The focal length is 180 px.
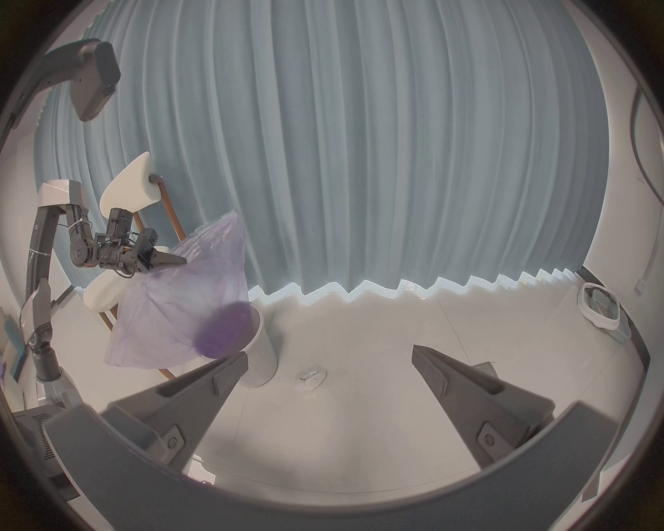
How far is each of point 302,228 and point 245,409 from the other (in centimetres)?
68.3

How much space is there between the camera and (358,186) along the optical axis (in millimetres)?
610

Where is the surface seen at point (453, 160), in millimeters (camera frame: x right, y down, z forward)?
(443, -379, 514)

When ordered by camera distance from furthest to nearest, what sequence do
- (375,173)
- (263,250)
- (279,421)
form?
(263,250) > (375,173) > (279,421)

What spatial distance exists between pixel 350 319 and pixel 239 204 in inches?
25.46

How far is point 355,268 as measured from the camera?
81.4 centimetres

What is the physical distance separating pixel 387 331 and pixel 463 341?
31.6 cm

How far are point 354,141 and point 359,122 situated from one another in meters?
0.07

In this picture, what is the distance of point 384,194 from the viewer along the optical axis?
61.2 cm

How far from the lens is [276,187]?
0.63 m

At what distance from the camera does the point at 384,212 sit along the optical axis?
0.65m

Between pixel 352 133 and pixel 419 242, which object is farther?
pixel 419 242

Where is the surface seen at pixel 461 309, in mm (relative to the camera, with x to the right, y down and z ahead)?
(601, 200, 704)

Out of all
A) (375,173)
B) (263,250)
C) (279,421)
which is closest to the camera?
(279,421)

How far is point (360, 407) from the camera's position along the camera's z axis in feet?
1.44

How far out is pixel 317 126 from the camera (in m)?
0.49

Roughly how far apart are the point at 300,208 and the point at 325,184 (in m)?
0.15

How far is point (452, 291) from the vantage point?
0.80m

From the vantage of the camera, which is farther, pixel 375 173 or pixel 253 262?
pixel 253 262

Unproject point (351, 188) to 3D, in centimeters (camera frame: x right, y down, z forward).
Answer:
(7.1, -27.7, 60.9)

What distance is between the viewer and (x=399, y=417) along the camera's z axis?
39.7cm

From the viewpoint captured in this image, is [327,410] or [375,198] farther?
[375,198]

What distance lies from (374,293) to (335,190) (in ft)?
1.66
